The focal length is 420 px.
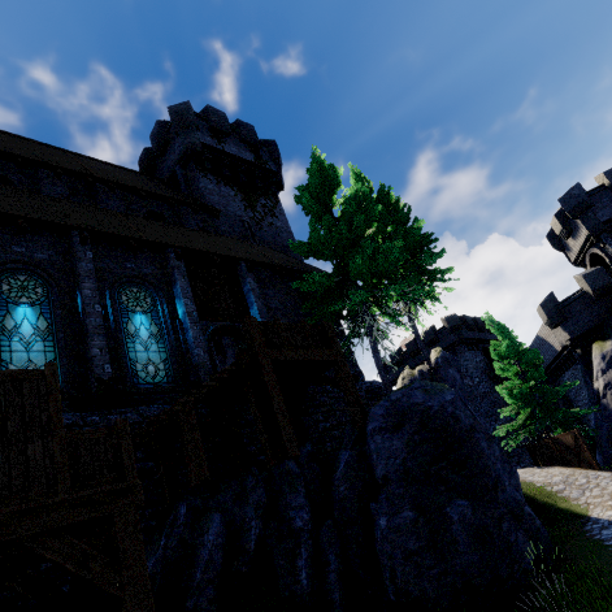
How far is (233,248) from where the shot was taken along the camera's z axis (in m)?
18.8

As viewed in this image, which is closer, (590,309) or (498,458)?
(498,458)

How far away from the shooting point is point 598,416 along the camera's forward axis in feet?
77.2

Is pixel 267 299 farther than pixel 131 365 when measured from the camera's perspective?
Yes

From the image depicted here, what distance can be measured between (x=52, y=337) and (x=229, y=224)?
1380cm

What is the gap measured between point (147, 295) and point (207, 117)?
1760 centimetres

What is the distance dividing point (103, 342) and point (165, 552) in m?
6.01

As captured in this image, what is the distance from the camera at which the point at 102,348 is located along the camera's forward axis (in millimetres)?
11819

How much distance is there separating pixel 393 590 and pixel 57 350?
1109 centimetres

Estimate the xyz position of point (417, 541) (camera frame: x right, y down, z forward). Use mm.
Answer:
(3007, 6324, 10470)

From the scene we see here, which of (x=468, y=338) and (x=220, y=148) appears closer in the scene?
(x=220, y=148)

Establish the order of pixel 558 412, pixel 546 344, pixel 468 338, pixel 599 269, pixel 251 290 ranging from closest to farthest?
pixel 251 290, pixel 558 412, pixel 599 269, pixel 546 344, pixel 468 338

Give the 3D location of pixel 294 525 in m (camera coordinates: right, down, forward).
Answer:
(-0.29, 5.78, 10.49)

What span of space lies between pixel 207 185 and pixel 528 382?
22.6 metres

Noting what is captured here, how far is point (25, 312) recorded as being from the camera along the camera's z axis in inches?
462

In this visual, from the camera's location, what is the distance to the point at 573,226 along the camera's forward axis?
29456 millimetres

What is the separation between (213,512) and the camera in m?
9.42

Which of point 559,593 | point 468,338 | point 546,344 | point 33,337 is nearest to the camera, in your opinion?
point 559,593

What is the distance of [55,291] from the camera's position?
12.5 metres

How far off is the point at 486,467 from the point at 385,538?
3658 millimetres

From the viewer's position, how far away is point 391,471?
438 inches

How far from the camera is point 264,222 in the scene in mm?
26390

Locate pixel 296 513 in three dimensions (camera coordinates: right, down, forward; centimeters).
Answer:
(-23, 551, 1060)
